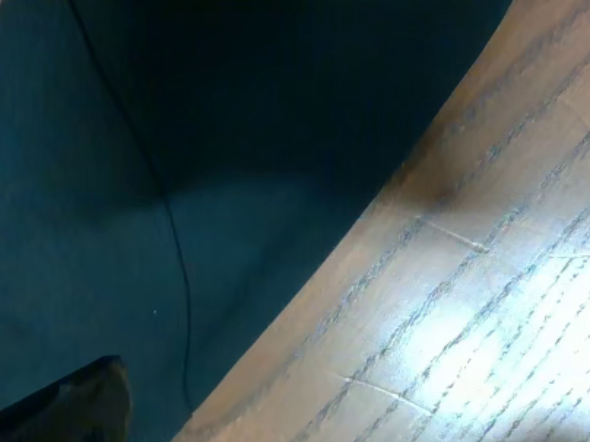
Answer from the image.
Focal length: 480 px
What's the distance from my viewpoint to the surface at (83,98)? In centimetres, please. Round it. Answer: approx. 17 cm
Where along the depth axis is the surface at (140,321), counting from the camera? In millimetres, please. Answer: approx. 182 mm
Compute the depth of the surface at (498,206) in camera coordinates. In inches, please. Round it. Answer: approx. 5 in
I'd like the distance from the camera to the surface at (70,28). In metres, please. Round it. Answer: approx. 0.16 m
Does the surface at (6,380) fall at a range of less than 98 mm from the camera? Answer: no
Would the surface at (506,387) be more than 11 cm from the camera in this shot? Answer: yes
